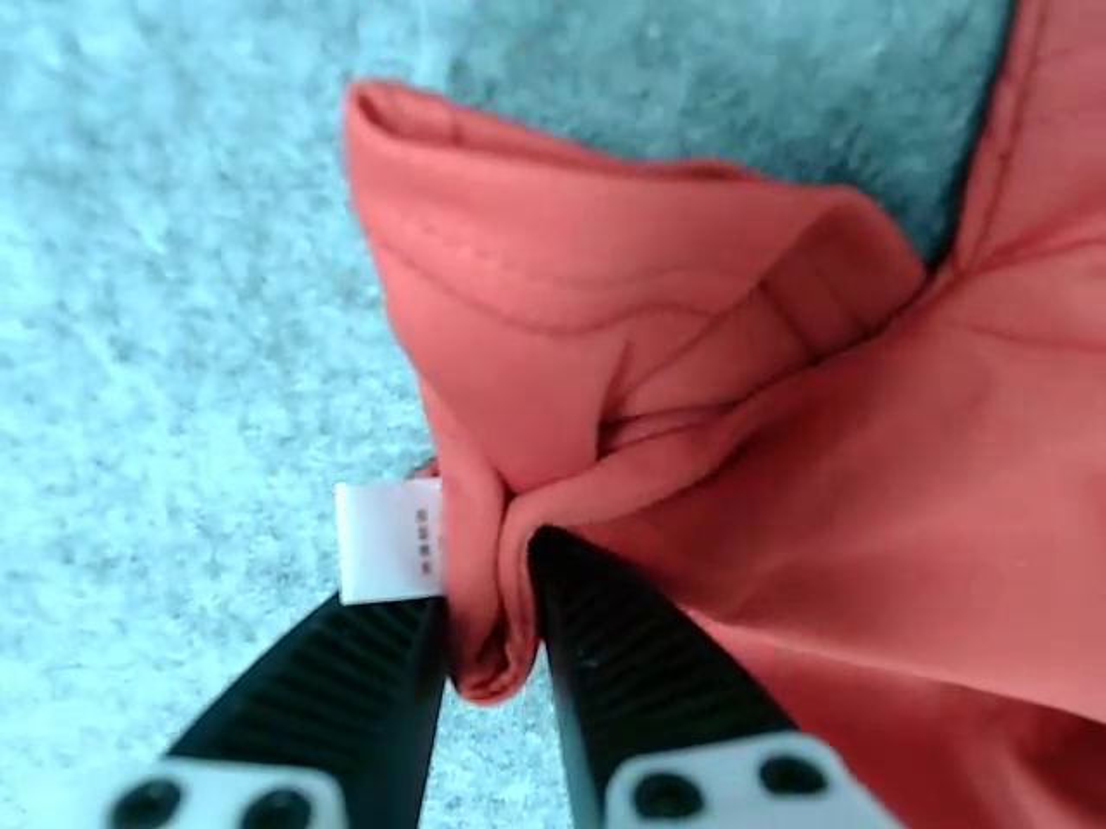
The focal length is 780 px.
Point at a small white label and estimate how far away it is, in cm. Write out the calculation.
Position in the image: (389, 541)
Edges: (387, 482), (393, 601)
Size in the image = √((393 - 387)² + (601 - 482)²) = 119 px
Actual size ≈ 1.7 cm
Depth = focal length × actual size / size in the image = 780 × 1.7 / 119 = 11.1 cm
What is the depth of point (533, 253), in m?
0.105
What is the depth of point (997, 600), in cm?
13.6
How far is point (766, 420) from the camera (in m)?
0.126
